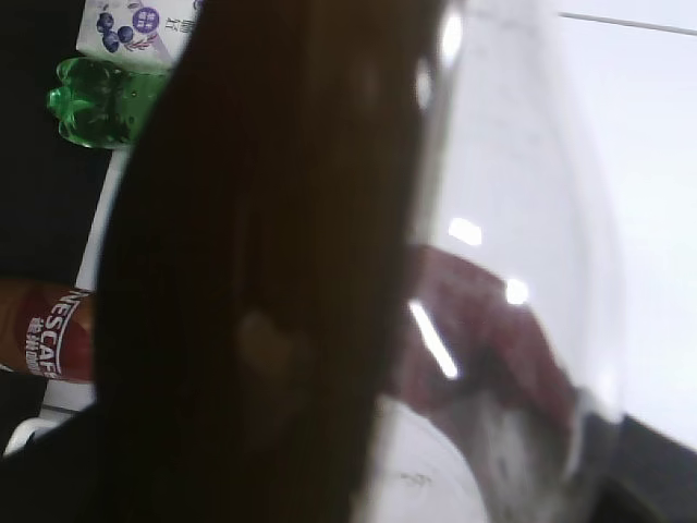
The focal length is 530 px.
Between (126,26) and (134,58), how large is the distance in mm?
24

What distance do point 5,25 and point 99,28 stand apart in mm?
84

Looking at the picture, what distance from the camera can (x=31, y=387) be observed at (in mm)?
406

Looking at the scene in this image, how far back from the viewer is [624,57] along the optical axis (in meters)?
0.430

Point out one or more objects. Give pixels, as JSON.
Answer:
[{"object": "bottle", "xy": [273, 274]}]

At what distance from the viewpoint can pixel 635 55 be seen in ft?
1.406

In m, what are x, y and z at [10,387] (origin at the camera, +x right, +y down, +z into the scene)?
(-0.240, 0.103, 0.380)

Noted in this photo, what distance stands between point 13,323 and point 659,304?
0.442 meters

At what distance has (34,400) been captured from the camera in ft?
1.352

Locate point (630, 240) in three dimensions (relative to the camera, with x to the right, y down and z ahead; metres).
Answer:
(0.215, -0.001, 0.416)

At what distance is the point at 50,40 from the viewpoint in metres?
0.360

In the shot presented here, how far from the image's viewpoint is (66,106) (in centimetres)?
36.1

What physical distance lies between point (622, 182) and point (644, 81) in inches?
3.25

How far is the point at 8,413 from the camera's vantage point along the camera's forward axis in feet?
1.252

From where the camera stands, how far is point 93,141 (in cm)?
37.3
